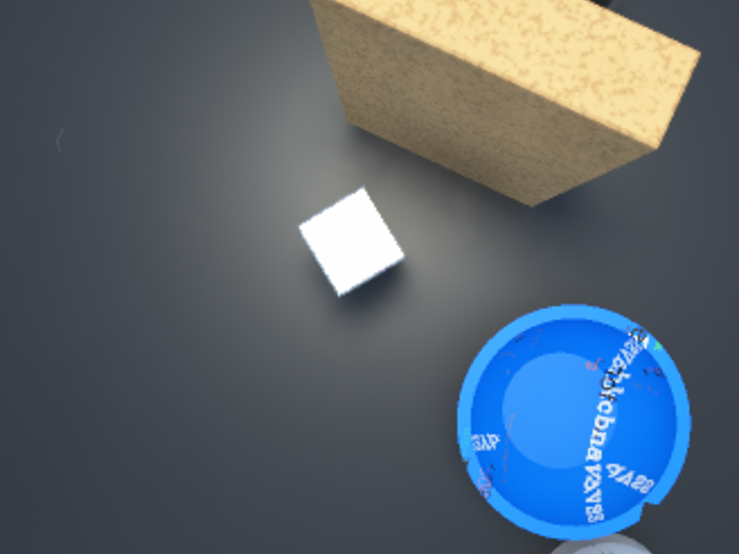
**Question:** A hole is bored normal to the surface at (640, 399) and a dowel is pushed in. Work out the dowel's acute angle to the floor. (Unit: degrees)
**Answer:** About 35 deg

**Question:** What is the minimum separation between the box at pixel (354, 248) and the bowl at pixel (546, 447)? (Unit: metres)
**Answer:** About 0.040 m

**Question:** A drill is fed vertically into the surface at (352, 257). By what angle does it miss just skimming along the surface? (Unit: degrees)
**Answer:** About 90 deg

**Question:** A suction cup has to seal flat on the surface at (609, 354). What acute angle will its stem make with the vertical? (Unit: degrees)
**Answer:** About 54 deg

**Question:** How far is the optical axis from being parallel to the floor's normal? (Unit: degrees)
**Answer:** About 2 deg

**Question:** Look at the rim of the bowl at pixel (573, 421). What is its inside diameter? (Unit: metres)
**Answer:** About 0.071 m

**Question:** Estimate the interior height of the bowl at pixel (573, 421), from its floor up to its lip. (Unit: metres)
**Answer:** About 0.027 m

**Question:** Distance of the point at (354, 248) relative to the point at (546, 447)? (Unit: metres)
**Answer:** About 0.126 m

